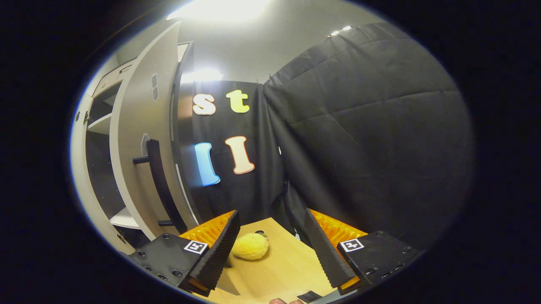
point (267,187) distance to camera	106.1 cm
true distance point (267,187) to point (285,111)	69.3 cm
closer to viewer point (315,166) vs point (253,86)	Point (315,166)
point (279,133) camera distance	105.8 cm
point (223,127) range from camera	95.3 cm
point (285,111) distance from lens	96.2 cm
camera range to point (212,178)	76.4 cm
